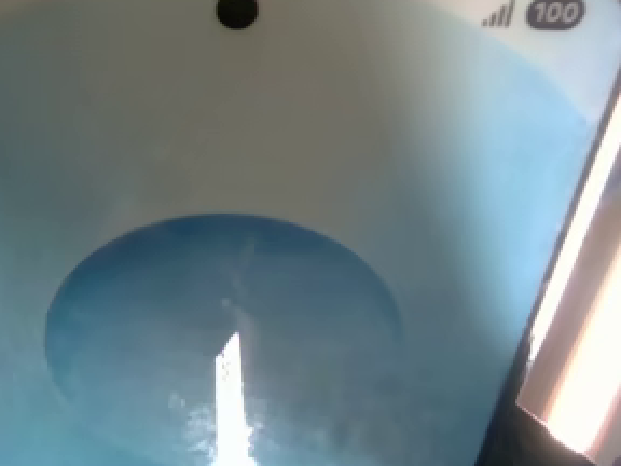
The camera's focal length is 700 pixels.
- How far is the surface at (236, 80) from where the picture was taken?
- 2.5 inches
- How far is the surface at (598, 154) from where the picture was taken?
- 2.8 inches
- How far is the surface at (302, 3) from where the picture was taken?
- 2.3 inches
